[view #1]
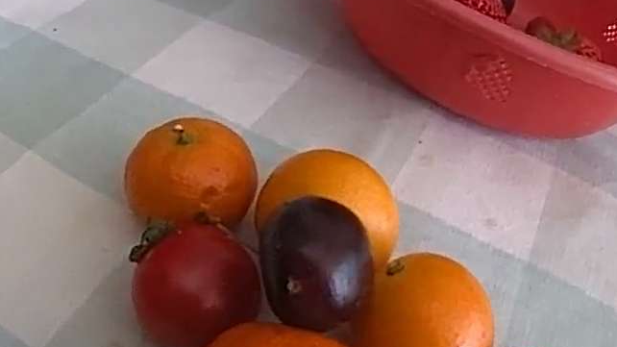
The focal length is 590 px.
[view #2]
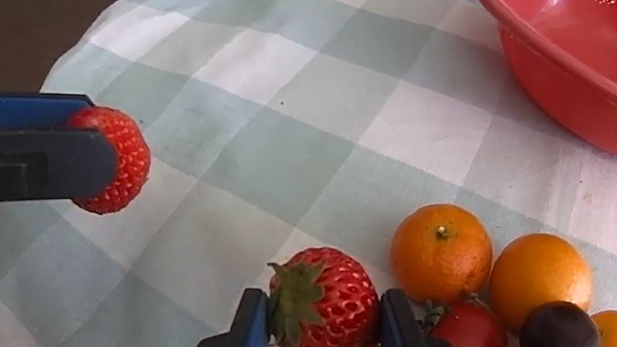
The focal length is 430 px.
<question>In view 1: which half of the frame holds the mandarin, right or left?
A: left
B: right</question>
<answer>A: left</answer>
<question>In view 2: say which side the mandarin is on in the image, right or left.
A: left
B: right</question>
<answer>B: right</answer>
